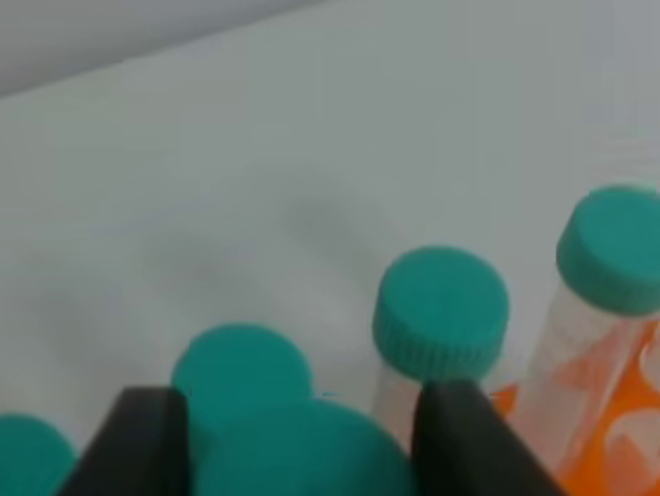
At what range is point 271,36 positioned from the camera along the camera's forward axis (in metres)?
0.458

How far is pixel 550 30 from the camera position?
0.477m

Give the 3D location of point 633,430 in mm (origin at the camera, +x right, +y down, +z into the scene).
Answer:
(66, 40, 288)

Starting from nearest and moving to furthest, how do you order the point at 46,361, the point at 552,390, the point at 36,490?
the point at 36,490 → the point at 552,390 → the point at 46,361

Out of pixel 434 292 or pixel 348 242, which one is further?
pixel 348 242

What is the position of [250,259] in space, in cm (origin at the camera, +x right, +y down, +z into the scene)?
(-2.4, 0.4, 38.2)

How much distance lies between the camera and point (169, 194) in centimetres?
39.7

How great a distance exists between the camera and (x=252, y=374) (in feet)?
0.633

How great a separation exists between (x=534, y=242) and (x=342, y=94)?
8.7 centimetres

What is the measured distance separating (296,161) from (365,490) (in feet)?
1.024

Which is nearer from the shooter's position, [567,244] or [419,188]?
[567,244]

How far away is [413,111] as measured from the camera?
1.432 ft

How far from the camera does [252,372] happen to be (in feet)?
0.634

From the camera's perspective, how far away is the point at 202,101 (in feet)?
1.409

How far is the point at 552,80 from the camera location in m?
0.455

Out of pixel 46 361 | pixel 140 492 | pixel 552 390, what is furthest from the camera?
pixel 46 361

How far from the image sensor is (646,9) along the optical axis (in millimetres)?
494

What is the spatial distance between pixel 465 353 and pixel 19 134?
24.8 cm

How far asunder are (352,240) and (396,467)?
0.284m

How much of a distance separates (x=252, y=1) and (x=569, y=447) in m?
0.254

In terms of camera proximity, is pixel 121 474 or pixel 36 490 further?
pixel 36 490

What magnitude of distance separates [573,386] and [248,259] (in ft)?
0.519

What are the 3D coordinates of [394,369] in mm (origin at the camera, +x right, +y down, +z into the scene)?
(11, 20, 211)
